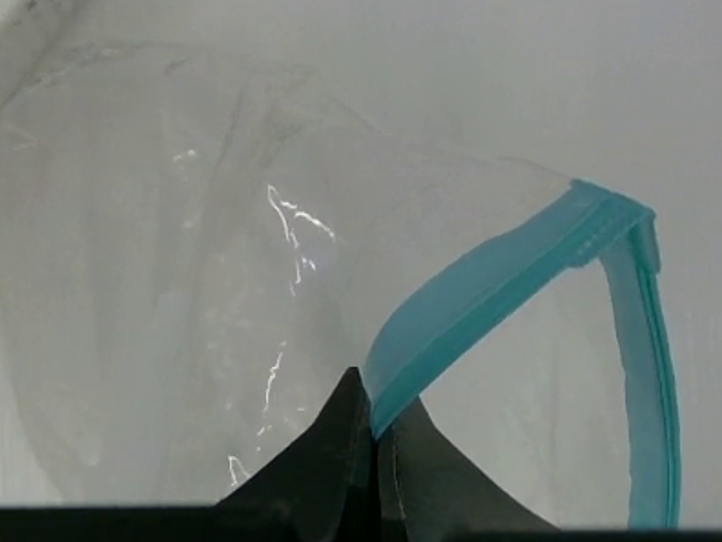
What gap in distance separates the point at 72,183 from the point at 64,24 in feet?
0.267

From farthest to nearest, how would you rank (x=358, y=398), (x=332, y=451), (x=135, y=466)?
(x=135, y=466) → (x=358, y=398) → (x=332, y=451)

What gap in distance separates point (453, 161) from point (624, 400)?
0.502 feet

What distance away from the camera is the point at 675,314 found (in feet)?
1.199

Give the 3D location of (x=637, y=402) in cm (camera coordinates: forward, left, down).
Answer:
(36.7, -14.5, 6.9)

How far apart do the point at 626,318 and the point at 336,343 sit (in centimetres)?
15.2

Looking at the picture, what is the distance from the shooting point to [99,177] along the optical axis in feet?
1.184

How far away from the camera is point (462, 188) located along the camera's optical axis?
1.199 ft

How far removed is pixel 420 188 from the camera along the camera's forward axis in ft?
1.200

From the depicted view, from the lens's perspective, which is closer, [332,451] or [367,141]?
[332,451]

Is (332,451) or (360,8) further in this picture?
(360,8)

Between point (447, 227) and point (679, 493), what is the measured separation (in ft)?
0.600

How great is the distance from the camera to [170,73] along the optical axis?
0.365 m

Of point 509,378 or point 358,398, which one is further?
point 509,378

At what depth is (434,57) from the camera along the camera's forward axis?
37.0cm

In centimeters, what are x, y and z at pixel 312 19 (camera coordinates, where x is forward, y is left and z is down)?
(36.9, 2.5, -12.9)

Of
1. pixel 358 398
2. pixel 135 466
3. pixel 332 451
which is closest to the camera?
pixel 332 451

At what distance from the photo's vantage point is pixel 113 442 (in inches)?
13.92

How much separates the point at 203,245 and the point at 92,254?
0.056m

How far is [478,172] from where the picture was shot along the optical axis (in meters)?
0.366

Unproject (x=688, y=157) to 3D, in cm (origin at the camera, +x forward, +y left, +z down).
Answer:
(37.0, -17.1, -5.9)

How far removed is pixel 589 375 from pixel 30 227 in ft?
0.966

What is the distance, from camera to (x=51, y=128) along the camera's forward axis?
1.188 ft
